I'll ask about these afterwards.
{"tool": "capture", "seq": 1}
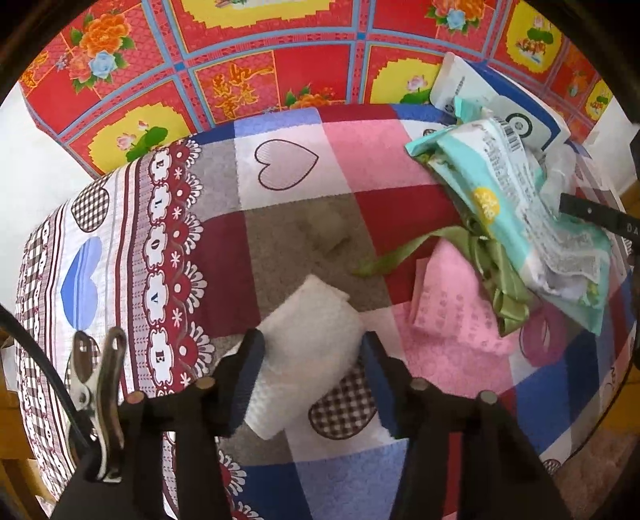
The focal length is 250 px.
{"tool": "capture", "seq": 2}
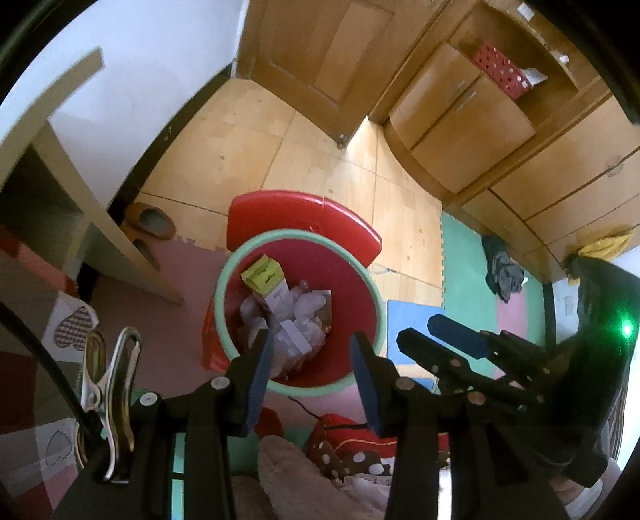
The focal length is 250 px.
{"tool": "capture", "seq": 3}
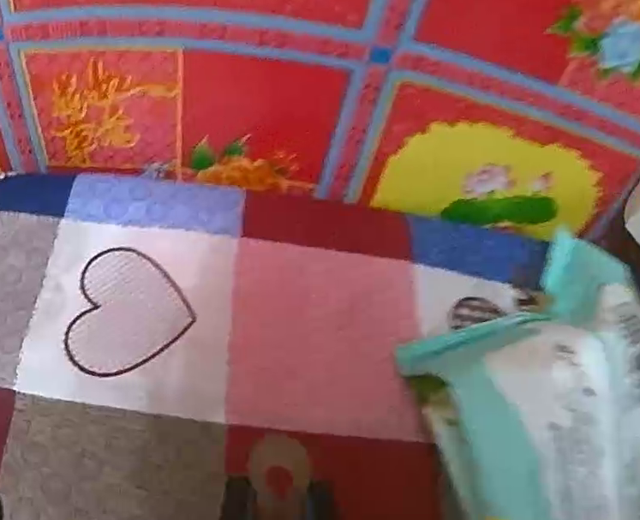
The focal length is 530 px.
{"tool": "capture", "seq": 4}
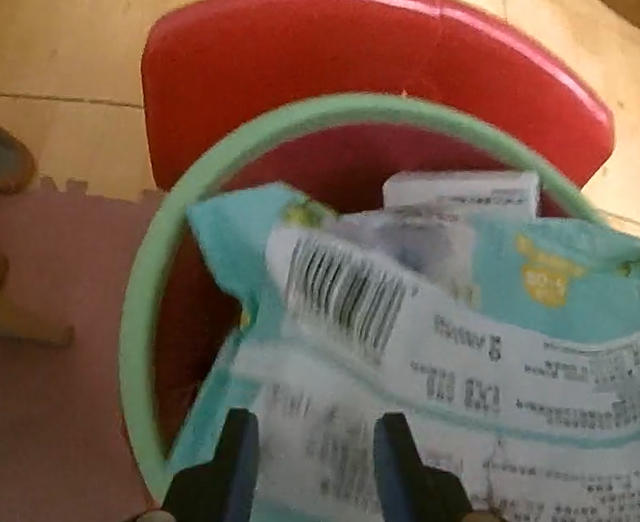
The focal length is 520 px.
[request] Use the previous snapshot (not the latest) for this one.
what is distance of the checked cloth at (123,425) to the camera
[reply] Its depth is about 15.7cm.
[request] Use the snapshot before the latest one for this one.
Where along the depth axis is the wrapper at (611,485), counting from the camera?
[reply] About 14.3cm.
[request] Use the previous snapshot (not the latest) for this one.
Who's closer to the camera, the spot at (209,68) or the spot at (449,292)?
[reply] Pretty sure it's the spot at (209,68).
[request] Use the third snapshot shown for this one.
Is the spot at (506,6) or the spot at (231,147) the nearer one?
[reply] I'd say the spot at (506,6).
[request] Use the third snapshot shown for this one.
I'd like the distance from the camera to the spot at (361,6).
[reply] Depth: 17.3cm.
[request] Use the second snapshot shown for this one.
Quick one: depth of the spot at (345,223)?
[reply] It's 42.2cm away.
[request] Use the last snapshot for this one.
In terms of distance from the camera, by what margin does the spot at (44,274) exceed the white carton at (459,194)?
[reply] It's 39.7cm farther away.
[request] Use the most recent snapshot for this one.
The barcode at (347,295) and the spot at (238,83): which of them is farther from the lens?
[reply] That would be the spot at (238,83).
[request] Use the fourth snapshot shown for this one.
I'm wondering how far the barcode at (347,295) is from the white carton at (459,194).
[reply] ~12.3cm
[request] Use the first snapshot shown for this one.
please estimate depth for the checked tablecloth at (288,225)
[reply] Maybe 15.2cm.
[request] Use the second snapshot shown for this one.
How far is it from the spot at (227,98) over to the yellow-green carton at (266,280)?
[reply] The distance is about 124.2cm.
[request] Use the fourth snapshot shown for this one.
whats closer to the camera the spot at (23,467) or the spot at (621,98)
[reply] The spot at (23,467) is closer to the camera.
